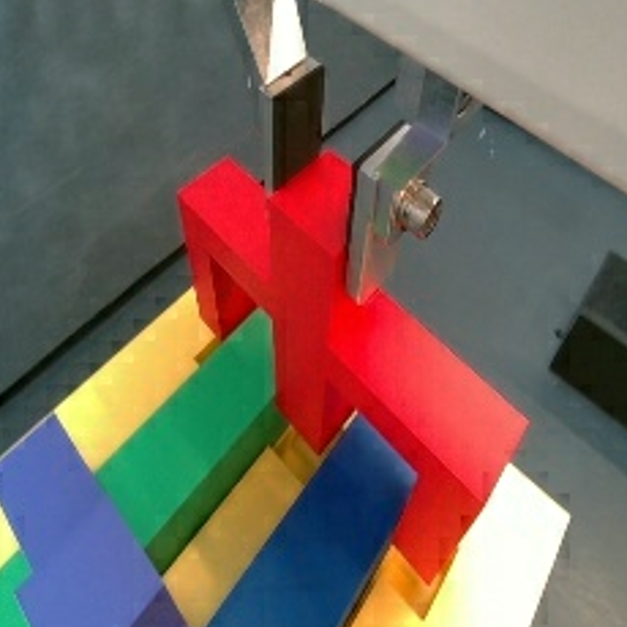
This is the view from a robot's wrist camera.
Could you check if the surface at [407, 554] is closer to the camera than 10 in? Yes
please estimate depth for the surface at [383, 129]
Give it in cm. 48.5
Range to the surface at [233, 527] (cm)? 20.0
